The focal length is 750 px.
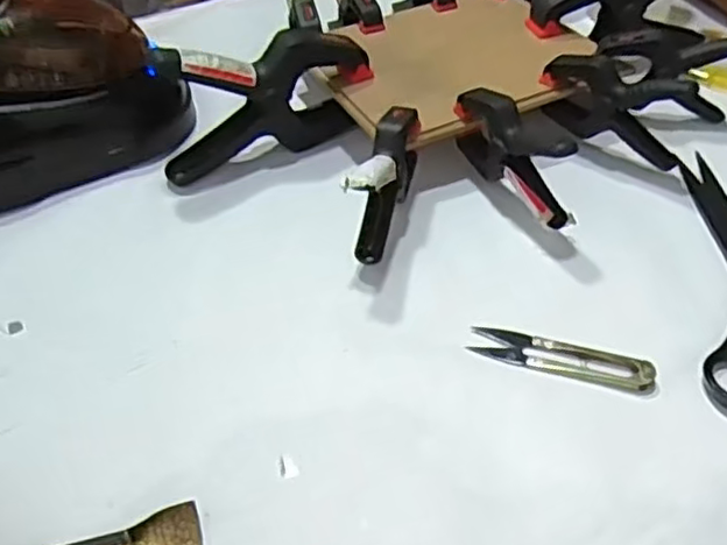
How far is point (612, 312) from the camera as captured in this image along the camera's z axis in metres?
0.45

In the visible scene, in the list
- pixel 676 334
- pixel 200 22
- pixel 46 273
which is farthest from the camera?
pixel 200 22

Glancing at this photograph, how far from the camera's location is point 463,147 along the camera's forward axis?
1.774ft

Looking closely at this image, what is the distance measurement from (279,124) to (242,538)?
0.31 m

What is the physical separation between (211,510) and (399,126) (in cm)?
25.9

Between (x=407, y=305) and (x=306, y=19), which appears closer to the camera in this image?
(x=407, y=305)

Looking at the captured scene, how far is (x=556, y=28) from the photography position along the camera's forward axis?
0.60 metres

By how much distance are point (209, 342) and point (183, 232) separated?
10.2 cm

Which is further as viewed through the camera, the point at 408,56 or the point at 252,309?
the point at 408,56

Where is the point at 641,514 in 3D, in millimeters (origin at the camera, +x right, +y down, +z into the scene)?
(132, 115, 357)

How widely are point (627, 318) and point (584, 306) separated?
0.03 metres

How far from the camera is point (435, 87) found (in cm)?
55.5

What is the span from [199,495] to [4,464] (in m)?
0.11

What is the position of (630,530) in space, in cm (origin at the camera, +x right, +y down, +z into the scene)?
(12.6, 12.2, 35.3)

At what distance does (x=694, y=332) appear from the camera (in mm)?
436

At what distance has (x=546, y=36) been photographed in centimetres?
60.5

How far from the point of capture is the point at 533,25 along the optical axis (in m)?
0.61

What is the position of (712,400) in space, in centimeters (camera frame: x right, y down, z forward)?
(18.8, 6.9, 40.5)

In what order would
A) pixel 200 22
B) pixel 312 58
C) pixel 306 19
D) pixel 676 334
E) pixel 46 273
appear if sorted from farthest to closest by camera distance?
pixel 200 22 → pixel 306 19 → pixel 312 58 → pixel 46 273 → pixel 676 334

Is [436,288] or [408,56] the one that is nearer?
[436,288]

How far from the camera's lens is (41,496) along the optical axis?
378 millimetres

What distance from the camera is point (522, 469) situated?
0.38 meters

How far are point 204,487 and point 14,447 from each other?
0.11 m
